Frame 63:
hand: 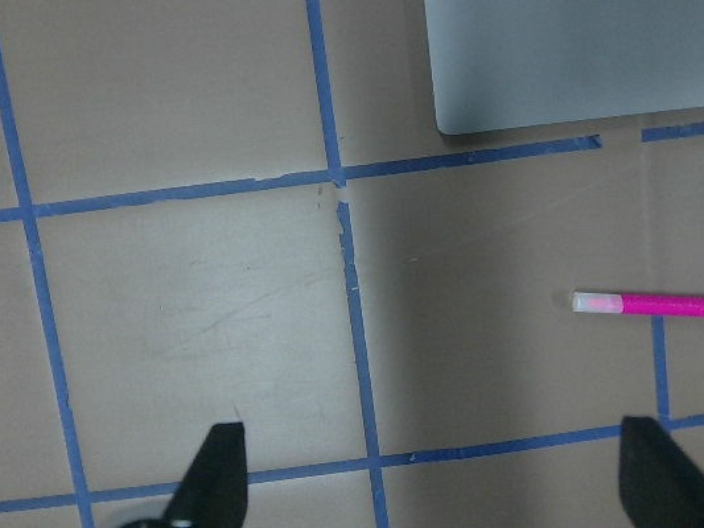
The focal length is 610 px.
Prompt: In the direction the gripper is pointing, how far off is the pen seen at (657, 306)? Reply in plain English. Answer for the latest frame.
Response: Roughly 31.6 cm.

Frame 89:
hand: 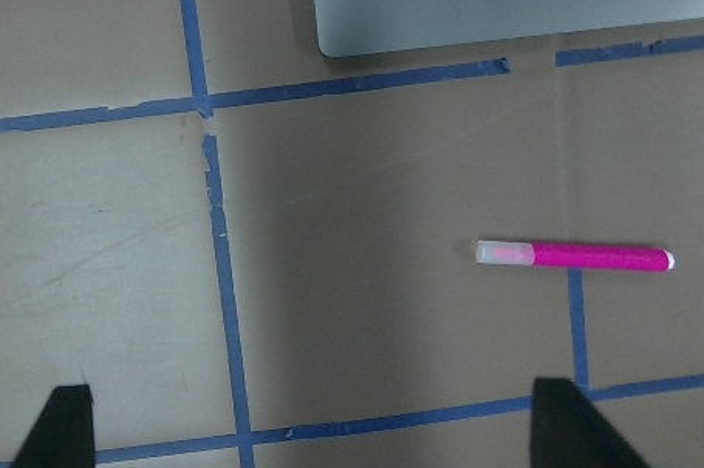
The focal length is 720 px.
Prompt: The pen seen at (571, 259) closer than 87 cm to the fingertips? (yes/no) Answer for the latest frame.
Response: yes

